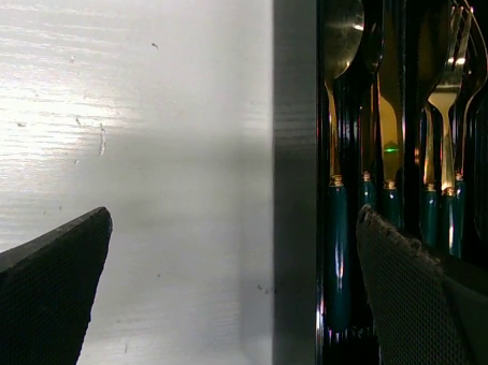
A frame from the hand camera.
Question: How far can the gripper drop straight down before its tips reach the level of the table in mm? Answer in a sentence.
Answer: I'd estimate 73 mm.

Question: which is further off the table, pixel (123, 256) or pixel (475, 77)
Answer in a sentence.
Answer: Pixel (475, 77) is higher.

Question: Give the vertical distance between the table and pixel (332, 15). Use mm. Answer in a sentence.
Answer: Its height is 36 mm.

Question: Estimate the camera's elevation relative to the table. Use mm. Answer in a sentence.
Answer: The camera is at 215 mm.

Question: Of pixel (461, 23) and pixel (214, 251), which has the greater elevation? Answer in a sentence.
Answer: Pixel (461, 23) is higher.

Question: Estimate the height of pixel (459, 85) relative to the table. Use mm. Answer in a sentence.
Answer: It's 18 mm up.

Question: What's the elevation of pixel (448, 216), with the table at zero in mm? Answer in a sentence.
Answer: Its height is 18 mm.

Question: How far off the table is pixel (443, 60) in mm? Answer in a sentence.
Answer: Its height is 19 mm.

